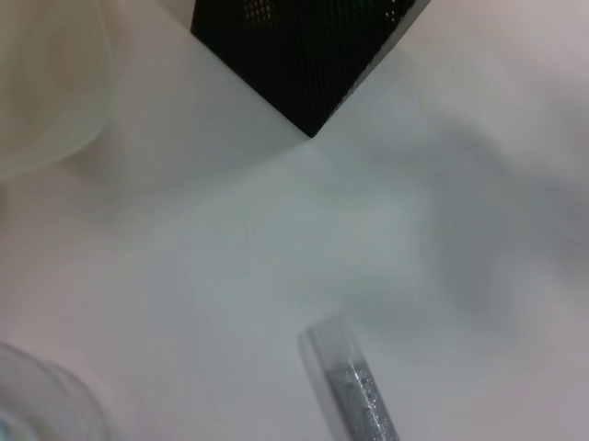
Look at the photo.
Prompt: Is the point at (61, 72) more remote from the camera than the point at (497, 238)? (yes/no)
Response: No.

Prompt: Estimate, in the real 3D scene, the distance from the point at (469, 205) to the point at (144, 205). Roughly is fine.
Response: 0.15 m.

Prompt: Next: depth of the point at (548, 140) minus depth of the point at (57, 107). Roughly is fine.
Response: 0.07 m.

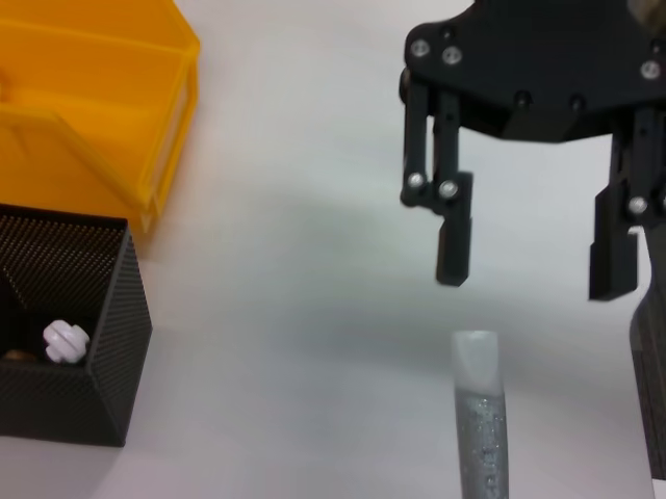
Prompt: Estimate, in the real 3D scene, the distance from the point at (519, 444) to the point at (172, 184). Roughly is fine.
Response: 0.27 m.

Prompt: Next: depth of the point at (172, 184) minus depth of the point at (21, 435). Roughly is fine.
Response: 0.11 m.

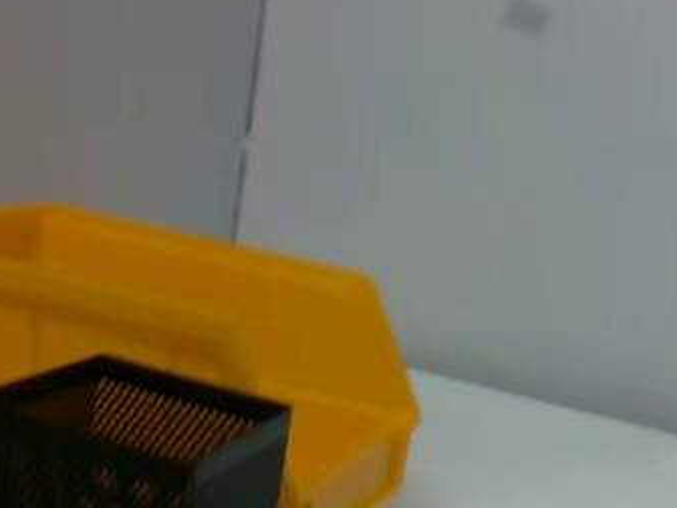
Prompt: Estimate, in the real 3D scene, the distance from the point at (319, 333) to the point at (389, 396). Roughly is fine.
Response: 0.04 m.

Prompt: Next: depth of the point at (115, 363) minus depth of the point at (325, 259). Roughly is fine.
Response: -0.54 m.

